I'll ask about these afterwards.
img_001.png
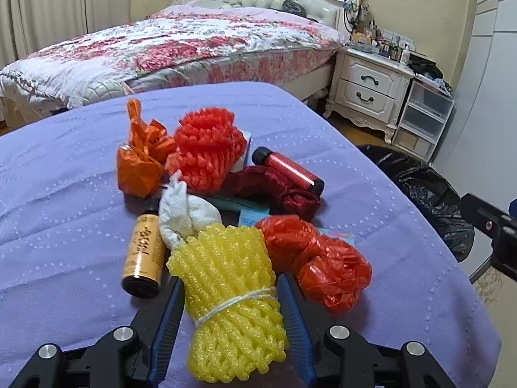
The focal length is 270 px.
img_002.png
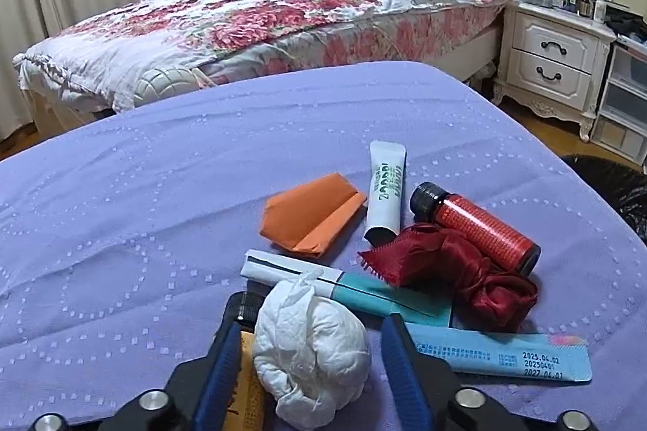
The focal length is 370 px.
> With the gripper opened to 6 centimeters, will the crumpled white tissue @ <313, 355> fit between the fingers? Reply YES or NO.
YES.
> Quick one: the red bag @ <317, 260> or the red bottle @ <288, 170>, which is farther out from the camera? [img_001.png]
The red bottle.
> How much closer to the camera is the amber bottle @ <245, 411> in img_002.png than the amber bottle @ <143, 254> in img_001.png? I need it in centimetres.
3.9 centimeters.
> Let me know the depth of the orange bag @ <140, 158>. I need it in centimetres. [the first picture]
About 19.6 centimeters.
